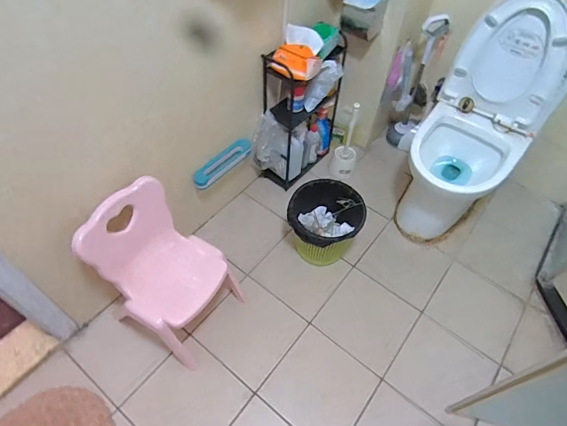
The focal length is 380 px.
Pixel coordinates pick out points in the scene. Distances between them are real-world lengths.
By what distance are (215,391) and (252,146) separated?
0.919 m

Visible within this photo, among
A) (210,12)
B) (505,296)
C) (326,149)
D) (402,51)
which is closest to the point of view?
(210,12)

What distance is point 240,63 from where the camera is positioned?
1.357m

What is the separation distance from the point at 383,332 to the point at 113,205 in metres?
1.047

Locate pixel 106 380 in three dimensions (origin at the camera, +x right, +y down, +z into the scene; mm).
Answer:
(-572, 540, 1232)

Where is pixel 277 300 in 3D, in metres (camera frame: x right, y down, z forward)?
(-0.021, 0.328, 1.437)

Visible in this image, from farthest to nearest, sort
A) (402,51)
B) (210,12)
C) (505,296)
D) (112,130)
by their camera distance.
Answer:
(402,51) > (505,296) > (210,12) > (112,130)

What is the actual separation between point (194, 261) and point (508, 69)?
130.4cm

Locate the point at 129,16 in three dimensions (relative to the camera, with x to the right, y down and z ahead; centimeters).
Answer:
(-40.1, -51.3, 99.6)

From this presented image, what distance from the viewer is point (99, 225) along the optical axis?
1045 mm

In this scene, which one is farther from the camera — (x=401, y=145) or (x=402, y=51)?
(x=401, y=145)

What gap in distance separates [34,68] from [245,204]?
0.922 metres

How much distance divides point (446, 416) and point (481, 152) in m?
0.990

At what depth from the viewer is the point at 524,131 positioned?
1449 mm

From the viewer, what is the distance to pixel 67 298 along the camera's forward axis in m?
1.200

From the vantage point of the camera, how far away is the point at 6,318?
134.8 centimetres

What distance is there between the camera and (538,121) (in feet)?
4.694

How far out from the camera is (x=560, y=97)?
1375 mm

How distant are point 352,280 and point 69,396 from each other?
3.450 feet

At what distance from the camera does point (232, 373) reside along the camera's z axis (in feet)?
4.196

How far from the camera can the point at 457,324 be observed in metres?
1.430

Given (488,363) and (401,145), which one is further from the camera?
(401,145)

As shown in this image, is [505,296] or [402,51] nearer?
[505,296]
